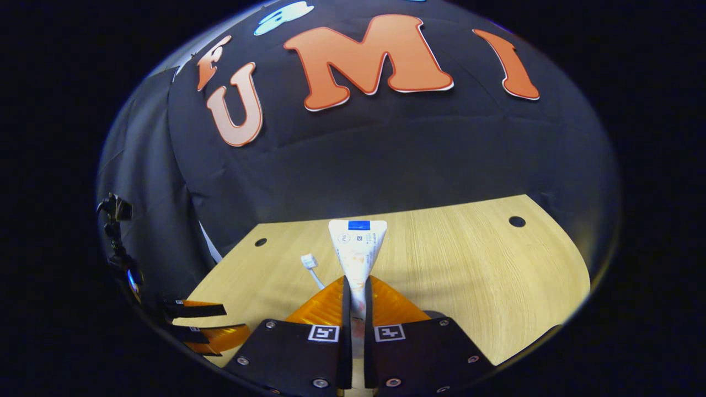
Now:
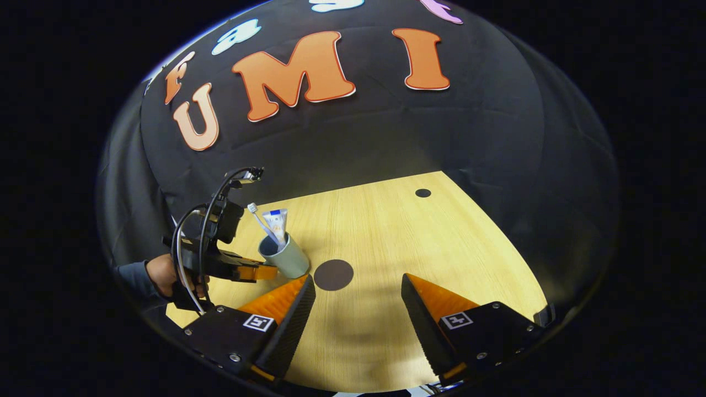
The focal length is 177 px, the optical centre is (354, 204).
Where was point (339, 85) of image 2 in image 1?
[433, 75]
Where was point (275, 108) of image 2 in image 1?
[345, 95]
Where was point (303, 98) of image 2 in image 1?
[385, 85]
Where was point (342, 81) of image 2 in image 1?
[436, 71]
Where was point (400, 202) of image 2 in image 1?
[495, 233]
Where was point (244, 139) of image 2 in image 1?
[297, 135]
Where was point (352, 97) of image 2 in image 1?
[449, 93]
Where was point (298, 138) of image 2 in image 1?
[375, 139]
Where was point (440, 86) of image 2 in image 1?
[533, 95]
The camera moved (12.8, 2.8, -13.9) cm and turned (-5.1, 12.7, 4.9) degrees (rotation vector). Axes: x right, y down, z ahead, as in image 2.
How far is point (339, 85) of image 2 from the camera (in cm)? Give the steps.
In image 1: (433, 75)
Lens distortion: too large to triangulate
Depth by eye ≈ 39.8 cm
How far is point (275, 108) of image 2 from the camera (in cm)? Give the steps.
In image 1: (345, 95)
Lens distortion: too large to triangulate
Depth by eye ≈ 44.3 cm
